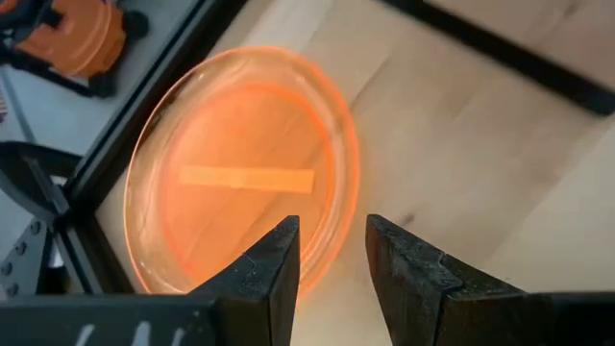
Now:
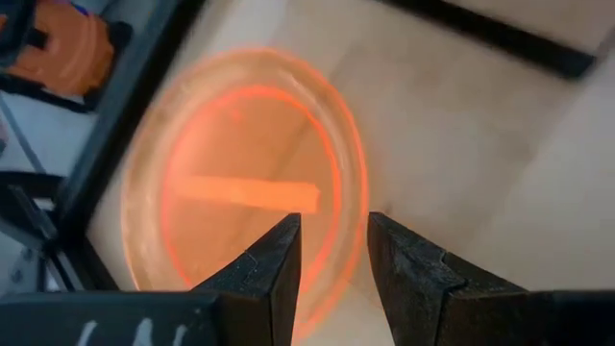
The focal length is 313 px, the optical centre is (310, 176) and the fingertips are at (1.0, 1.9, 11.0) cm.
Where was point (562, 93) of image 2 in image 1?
[588, 128]
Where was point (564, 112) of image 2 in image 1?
[589, 147]
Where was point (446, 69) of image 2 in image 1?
[475, 93]
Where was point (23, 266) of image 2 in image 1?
[29, 239]
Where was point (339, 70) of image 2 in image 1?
[367, 82]
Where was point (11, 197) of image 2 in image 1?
[26, 169]
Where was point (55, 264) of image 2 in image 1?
[63, 240]
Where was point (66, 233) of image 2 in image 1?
[78, 210]
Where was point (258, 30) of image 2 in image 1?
[294, 32]
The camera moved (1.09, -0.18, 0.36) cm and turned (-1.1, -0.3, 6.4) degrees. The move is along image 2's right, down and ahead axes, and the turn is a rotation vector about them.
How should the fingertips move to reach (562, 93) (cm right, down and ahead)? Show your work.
Match in image 1: (588, 128)
Lens distortion: small
Corrected for the turn = (588, 128) rotated by (1.1, 0.3, -6.4) degrees = (585, 91)
Disparity in x = 585 - 562 = 23 px
Pixels from centre = 585 - 310 = 275 px
Depth = (focal length * move right - pixels from centre * move ahead) / disparity = (313 * 1.09 - 275 * 0.36) / 23 = (341.17 - 99) / 23 = 242.17 / 23 = 10.5 cm
Right of the camera = (x - centre x) * depth / focal length = (562 - 310) * 10.5 / 313 = 8.5 cm
Down from the camera = (y - centre y) * depth / focal length = (93 - 176) * 10.5 / 313 = -2.8 cm
Offset = (right, down, depth) - fingertips = (8.5, -2.8, 10.5) - (1.0, 1.9, 11.0) = (7.5, -4.7, -0.5) cm
Between the fingers? no
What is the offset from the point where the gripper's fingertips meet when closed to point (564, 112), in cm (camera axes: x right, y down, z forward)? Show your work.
Match in image 1: (589, 147)
Lens distortion: small
Corrected for the turn = (589, 147) rotated by (1.1, 0.3, -6.4) degrees = (587, 110)
Disparity in x = 587 - 564 = 23 px
Pixels from centre = 587 - 310 = 277 px
Depth = (focal length * move right - pixels from centre * move ahead) / disparity = (313 * 1.09 - 277 * 0.36) / 23 = (341.17 - 99.72) / 23 = 241.45 / 23 = 10.5 cm
Right of the camera ~ 8.7 cm
Down from the camera ~ -2.2 cm
Offset = (right, down, depth) - fingertips = (8.7, -2.2, 10.5) - (1.0, 1.9, 11.0) = (7.7, -4.1, -0.5) cm
Between the fingers? no
